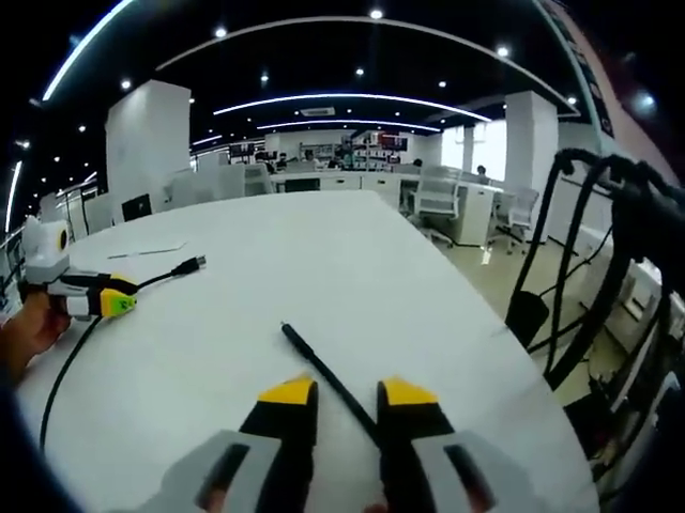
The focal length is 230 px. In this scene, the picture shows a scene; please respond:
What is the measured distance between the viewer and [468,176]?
11.371 feet

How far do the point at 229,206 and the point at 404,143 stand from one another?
497.9 centimetres

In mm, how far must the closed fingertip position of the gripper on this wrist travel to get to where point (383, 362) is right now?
19

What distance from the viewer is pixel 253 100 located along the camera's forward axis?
141.52 inches

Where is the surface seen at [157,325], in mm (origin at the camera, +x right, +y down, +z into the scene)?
(-181, 53, 156)

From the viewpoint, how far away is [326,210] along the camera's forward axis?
0.55 metres

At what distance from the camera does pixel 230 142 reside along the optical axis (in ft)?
15.91

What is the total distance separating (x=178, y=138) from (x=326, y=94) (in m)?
3.20

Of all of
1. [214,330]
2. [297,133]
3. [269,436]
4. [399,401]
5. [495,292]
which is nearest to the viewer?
[269,436]

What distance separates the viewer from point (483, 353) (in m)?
0.14

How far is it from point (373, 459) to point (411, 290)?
164 millimetres

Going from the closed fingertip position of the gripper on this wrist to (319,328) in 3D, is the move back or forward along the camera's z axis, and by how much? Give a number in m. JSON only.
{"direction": "forward", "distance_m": 0.042}

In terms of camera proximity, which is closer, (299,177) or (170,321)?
(170,321)

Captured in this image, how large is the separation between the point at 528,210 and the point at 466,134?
3.51 metres

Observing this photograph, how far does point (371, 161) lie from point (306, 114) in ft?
7.61

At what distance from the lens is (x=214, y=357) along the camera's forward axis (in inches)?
5.34

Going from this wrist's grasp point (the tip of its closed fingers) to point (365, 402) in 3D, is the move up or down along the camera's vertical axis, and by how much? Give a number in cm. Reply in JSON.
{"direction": "down", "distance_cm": 2.0}

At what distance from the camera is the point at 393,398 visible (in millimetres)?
85

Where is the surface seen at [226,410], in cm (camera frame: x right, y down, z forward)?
(-7.0, 8.3, 9.9)

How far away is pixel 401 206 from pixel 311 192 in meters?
1.69

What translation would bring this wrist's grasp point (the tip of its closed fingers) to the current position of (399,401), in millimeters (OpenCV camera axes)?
(12, 1, -45)

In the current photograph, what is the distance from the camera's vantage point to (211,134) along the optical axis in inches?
180.95

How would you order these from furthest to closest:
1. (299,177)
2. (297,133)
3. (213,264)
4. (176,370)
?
(297,133) > (299,177) > (213,264) > (176,370)

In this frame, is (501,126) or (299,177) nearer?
(299,177)

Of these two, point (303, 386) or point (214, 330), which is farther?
point (214, 330)

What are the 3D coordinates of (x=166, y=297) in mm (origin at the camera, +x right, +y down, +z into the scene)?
(-207, 31, 198)

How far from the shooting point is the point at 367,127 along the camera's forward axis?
5119 millimetres
